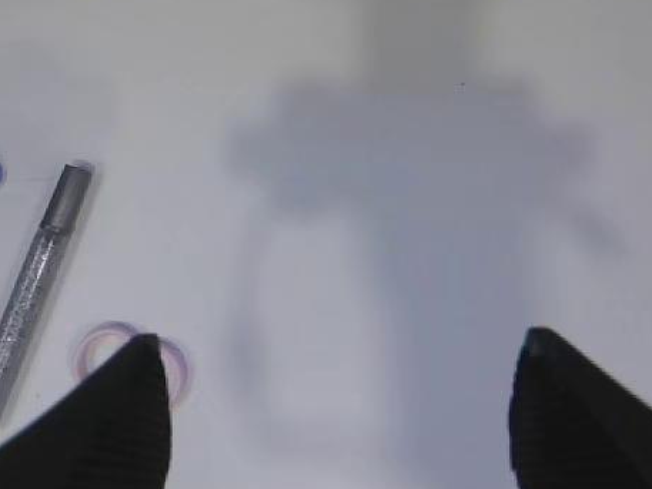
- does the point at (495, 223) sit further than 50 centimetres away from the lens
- no
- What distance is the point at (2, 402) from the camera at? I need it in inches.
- 13.4 inches
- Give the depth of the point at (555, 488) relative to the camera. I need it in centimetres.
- 10.2 centimetres
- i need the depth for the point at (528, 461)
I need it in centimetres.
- 11.3 centimetres
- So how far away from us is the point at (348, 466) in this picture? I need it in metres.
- 0.332 metres
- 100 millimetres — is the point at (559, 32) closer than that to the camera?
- no
